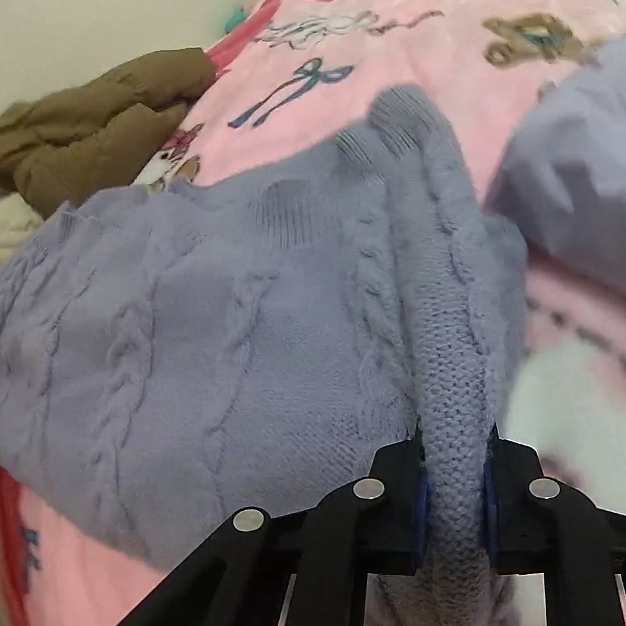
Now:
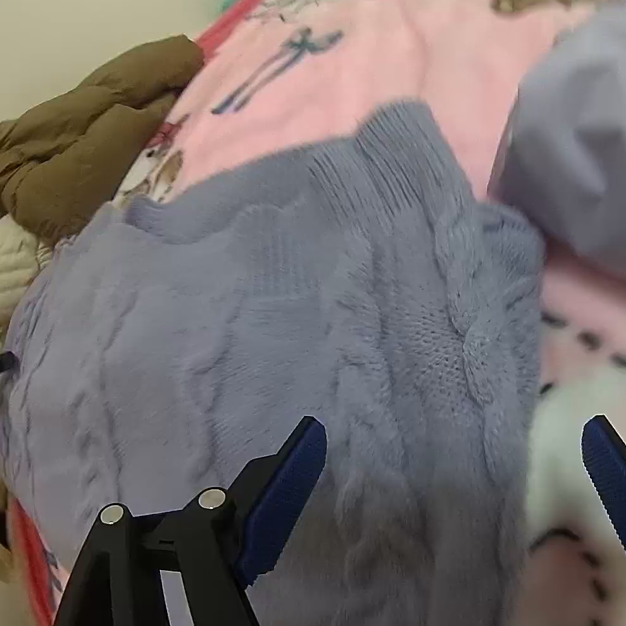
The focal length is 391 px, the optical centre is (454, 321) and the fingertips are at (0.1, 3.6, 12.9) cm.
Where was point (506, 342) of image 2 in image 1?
[499, 307]
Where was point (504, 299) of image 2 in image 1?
[499, 281]
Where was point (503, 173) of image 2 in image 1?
[498, 197]
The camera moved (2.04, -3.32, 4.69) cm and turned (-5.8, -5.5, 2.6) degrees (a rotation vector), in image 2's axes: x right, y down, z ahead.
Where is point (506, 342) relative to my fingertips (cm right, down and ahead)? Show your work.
Same point in image 1: (499, 307)
Lens distortion: small
With the camera's turn undone = (499, 307) rotated by (5.8, 5.5, -2.6) degrees = (537, 264)
Disparity in y = 264 - 342 = -78 px
Pixels from centre = 264 - 321 = -57 px
Depth = (focal length × move down - pixels from centre × move ahead) / disparity = (391 × (-3.32) - (-57) × 4.69) / (-78) = (-1298.12 - (-267.33)) / (-78) = -1030.79 / (-78) = 13.2 cm
Right of the camera = (x - centre x) × depth / focal length = (506 - 454) × 13.2 / 391 = 1.8 cm
Down from the camera = (y - centre y) × depth / focal length = (342 - 321) × 13.2 / 391 = 0.7 cm
Offset = (right, down, depth) - fingertips = (1.8, 0.7, 13.2) - (0.1, 3.6, 12.9) = (1.7, -2.9, 0.3) cm
Would the fingertips close on that exact spot? no
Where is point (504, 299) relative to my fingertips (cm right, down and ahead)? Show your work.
Same point in image 1: (499, 281)
Lens distortion: small
With the camera's turn undone = (499, 281) rotated by (5.8, 5.5, -2.6) degrees = (536, 237)
Disparity in y = 237 - 299 = -62 px
Pixels from centre = 237 - 321 = -84 px
Depth = (focal length × move down - pixels from centre × move ahead) / disparity = (391 × (-3.32) - (-84) × 4.69) / (-62) = (-1298.12 - (-393.96)) / (-62) = -904.16 / (-62) = 14.6 cm
Right of the camera = (x - centre x) × depth / focal length = (504 - 454) × 14.6 / 391 = 1.9 cm
Down from the camera = (y - centre y) × depth / focal length = (299 - 321) × 14.6 / 391 = -0.8 cm
Offset = (right, down, depth) - fingertips = (1.9, -0.8, 14.6) - (0.1, 3.6, 12.9) = (1.8, -4.4, 1.7) cm
Would the fingertips close on that exact spot? no
